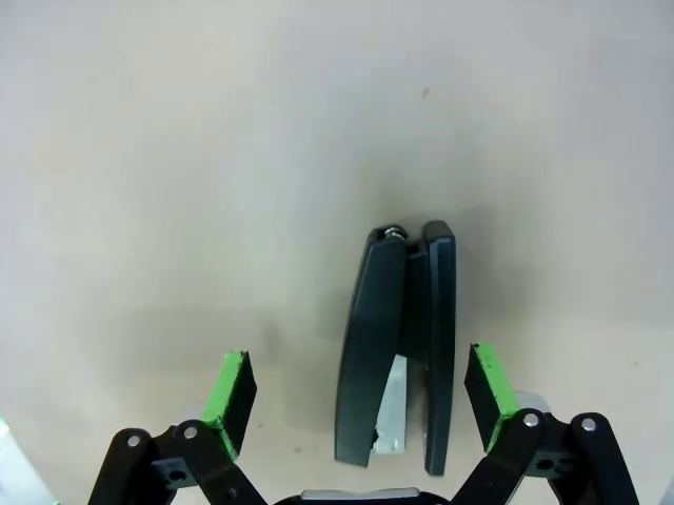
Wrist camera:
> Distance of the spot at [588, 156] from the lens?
6.1 in or so.
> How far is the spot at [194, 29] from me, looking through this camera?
It's roughly 5.8 in from the lens.
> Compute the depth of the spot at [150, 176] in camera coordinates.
It's 6.6 in away.
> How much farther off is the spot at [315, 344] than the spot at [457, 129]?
Around 1.2 in, I think.
